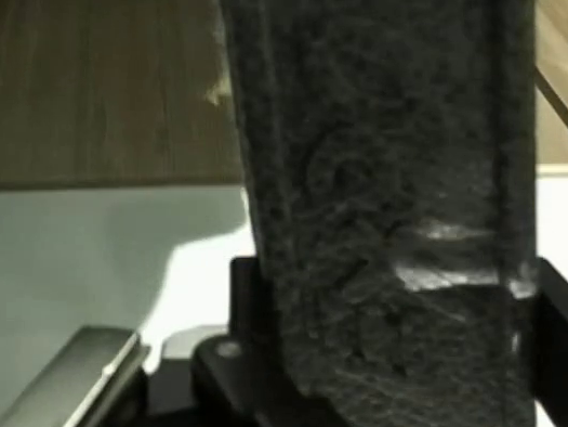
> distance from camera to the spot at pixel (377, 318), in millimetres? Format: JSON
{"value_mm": 156}
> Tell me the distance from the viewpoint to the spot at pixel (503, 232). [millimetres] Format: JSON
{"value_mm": 151}
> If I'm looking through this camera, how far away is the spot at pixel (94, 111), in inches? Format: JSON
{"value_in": 18.5}
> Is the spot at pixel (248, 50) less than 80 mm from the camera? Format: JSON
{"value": false}
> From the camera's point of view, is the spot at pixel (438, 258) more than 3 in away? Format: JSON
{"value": true}
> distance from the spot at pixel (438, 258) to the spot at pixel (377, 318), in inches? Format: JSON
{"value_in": 0.7}
